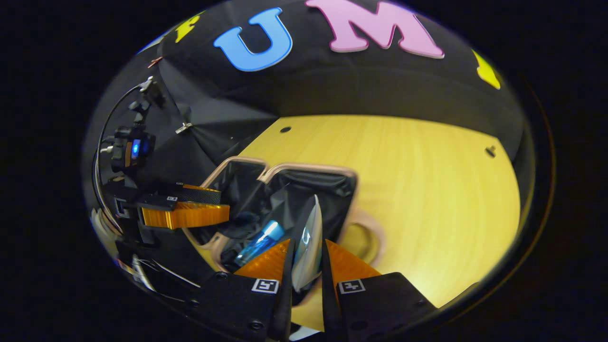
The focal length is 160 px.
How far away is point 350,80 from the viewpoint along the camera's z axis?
40.7cm

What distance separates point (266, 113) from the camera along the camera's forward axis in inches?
28.17

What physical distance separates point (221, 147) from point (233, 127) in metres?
0.138

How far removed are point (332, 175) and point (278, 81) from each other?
0.485 meters

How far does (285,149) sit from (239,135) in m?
0.354

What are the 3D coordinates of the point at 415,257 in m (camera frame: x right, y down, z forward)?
(0.216, 0.183, 0.194)

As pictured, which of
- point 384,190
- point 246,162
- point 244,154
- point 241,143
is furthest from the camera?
point 241,143

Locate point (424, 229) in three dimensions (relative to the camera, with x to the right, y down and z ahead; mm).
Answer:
(251, 128, 225)

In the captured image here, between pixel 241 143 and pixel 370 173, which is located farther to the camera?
pixel 241 143

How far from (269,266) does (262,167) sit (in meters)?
0.360

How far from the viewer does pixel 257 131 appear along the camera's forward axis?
0.771 m

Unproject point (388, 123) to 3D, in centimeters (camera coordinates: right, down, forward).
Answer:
(31.9, -22.3, 48.6)

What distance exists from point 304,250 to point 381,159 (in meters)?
0.374

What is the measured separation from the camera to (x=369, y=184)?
35.2 cm

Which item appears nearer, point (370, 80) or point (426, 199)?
point (426, 199)

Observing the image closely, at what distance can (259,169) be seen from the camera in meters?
0.425

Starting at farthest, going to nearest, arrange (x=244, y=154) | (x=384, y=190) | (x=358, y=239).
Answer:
(x=244, y=154) → (x=384, y=190) → (x=358, y=239)

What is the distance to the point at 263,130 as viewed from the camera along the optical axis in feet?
2.558

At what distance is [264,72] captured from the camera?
45.8 cm

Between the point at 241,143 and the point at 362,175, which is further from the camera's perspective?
the point at 241,143

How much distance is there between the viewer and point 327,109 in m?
0.582

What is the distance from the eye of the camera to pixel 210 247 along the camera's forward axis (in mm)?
237

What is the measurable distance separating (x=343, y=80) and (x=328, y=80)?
53 mm
